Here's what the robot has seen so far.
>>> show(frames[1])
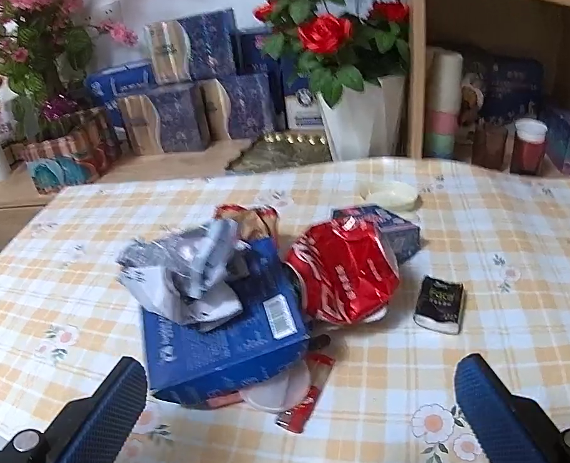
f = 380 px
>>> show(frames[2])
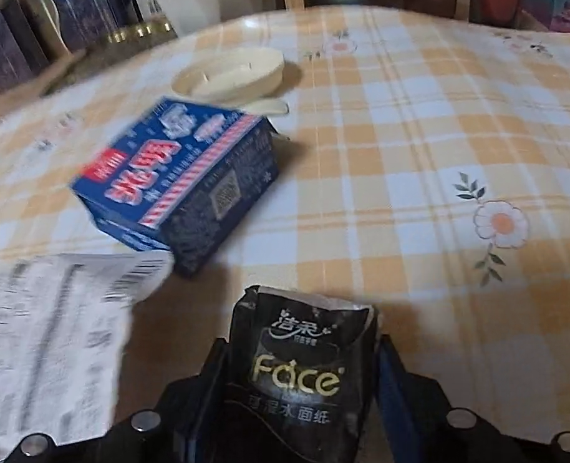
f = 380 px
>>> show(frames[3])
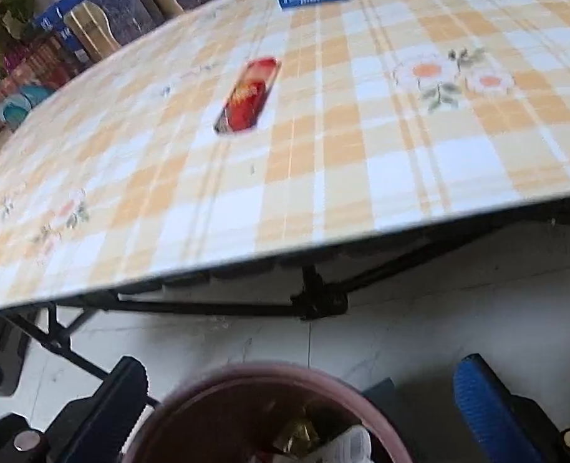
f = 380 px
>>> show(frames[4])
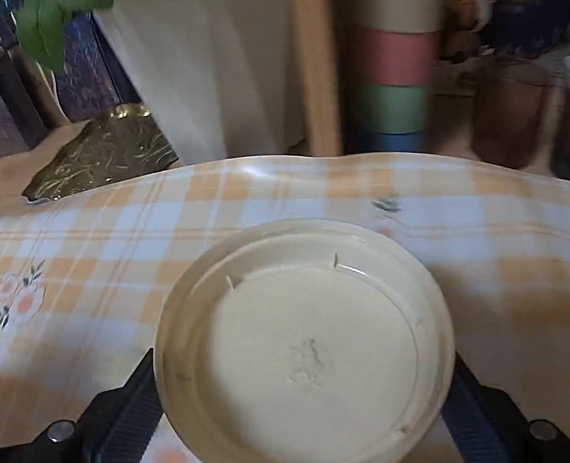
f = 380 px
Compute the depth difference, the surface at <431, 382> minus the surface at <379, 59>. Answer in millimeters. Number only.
-151

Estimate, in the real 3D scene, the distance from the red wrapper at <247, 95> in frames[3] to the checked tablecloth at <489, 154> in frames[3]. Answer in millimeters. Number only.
151

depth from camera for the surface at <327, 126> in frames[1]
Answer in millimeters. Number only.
708

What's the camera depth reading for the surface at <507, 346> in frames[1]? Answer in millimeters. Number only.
337

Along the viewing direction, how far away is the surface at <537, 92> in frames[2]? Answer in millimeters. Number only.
246

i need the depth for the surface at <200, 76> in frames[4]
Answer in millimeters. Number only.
257

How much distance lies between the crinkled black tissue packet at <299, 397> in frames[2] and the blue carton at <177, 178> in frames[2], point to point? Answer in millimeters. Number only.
112

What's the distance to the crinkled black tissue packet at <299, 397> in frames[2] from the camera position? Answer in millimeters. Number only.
104

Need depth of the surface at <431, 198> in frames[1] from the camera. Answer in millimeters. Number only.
578

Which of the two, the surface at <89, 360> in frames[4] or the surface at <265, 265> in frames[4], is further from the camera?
surface at <89, 360> in frames[4]

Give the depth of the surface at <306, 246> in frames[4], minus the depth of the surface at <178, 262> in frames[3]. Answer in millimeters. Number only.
-34

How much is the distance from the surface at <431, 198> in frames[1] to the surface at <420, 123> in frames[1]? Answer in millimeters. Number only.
132

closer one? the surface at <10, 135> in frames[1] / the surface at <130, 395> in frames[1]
surface at <130, 395> in frames[1]

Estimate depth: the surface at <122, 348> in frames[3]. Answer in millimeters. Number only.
842

